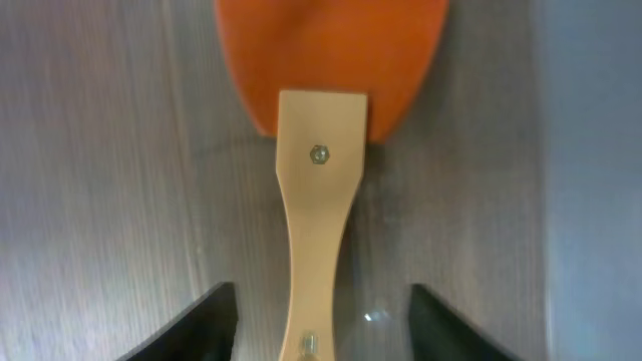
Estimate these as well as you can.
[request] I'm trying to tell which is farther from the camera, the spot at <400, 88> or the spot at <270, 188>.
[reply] The spot at <270, 188>
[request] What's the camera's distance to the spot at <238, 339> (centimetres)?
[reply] 15.6 cm
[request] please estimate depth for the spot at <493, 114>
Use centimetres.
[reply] 15.1 cm
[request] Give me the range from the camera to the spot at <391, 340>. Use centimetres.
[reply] 15.8 cm
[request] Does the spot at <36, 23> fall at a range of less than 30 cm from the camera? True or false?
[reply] True
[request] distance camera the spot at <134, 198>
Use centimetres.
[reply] 15.0 cm
